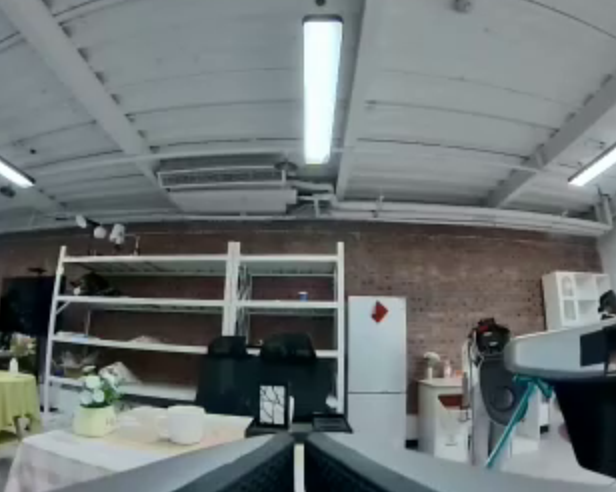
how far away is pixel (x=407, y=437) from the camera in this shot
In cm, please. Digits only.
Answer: 267
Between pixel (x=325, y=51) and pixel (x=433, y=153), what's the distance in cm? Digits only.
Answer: 173
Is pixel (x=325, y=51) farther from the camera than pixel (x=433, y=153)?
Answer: no
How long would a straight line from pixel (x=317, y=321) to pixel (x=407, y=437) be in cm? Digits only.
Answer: 157
